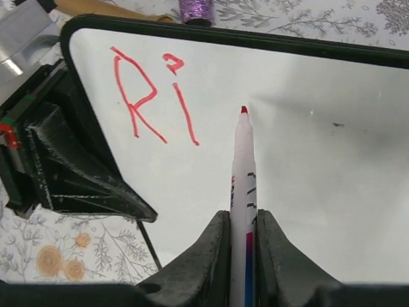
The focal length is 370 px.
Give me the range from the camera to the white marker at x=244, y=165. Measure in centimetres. 15.0 centimetres
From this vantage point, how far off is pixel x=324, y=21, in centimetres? 41.8 centimetres
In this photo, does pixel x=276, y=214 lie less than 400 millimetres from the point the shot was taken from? yes
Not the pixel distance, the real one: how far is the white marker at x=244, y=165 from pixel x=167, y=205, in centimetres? 15.1 centimetres
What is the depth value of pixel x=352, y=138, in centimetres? 18.0 centimetres
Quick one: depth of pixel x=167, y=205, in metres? 0.289 metres
